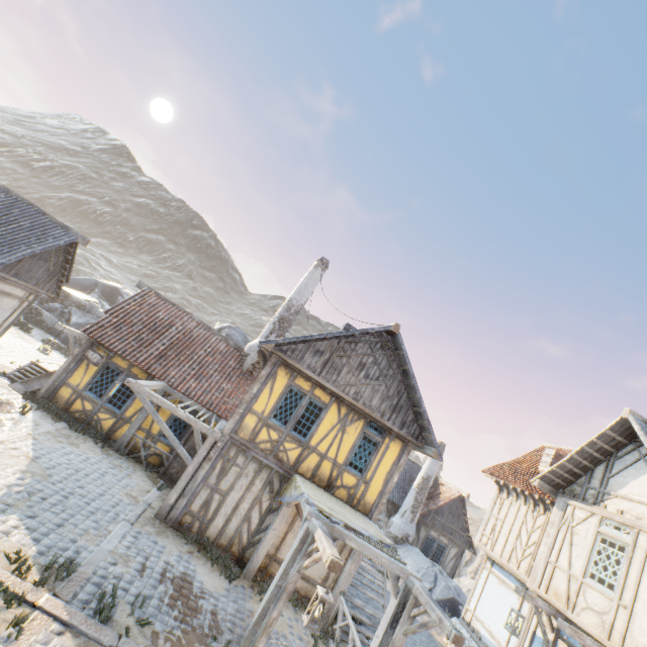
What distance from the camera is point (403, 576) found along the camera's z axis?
7625 millimetres

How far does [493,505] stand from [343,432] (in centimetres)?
939

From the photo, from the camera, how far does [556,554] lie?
997 cm

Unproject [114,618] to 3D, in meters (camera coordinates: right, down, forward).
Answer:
(-3.78, 5.33, 5.86)

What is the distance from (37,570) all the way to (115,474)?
4935 mm

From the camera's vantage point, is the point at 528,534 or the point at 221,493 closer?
the point at 221,493

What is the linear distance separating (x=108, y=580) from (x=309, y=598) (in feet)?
20.3

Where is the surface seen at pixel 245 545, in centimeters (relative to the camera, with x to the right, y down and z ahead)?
(-239, 678, 988)

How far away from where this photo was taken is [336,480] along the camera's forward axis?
35.0ft

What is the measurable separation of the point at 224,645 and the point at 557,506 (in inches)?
423

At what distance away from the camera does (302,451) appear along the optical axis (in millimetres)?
10633

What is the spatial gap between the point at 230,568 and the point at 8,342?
52.6ft

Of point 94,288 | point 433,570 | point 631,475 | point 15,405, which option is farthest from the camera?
point 94,288

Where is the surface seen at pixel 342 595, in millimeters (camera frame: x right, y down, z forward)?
(559, 8146, 9672)

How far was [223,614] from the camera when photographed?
7.56 metres

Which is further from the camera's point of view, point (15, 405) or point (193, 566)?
point (15, 405)

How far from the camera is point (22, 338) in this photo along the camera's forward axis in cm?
1814

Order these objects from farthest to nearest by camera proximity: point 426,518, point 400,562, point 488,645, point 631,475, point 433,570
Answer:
point 426,518 → point 433,570 → point 488,645 → point 631,475 → point 400,562

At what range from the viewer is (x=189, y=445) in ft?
40.7

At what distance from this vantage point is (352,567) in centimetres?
998

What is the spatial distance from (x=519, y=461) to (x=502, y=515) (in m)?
3.06

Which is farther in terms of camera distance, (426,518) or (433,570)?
(426,518)

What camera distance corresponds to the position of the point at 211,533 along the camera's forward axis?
976 centimetres
